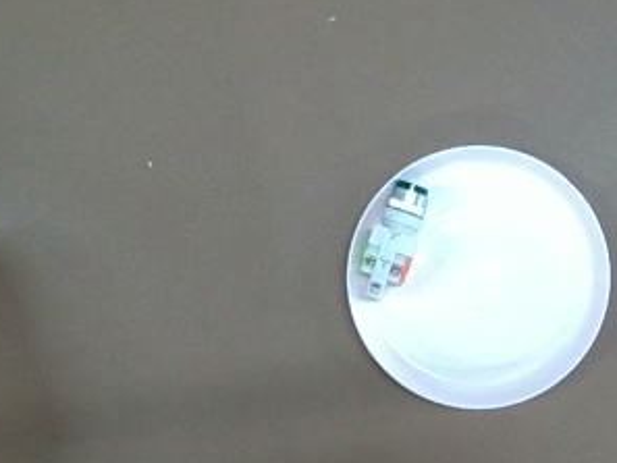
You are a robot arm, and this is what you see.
What depth would a depth sensor at the camera report for the plate @ (499, 289)?
A. 56.4 centimeters
B. 96.5 centimeters
A.
Camera distance of the spot at pixel (225, 19)?
A. 61.1 centimeters
B. 119.2 centimeters
A.
Straight-line distance, the plate @ (499, 289) to the spot at pixel (185, 233)?
A. 34.8 centimeters
B. 23.2 centimeters
B.
how far between the spot at pixel (246, 459) and the spot at pixel (439, 154)
A. 51.2 centimeters
B. 99.4 centimeters
C. 26.4 centimeters
D. 192.9 centimeters
C.
How far is the spot at pixel (439, 154) from where the picture was taken?
A. 56.5 centimeters
B. 9.4 centimeters
C. 31.1 centimeters
D. 17.1 centimeters
A.
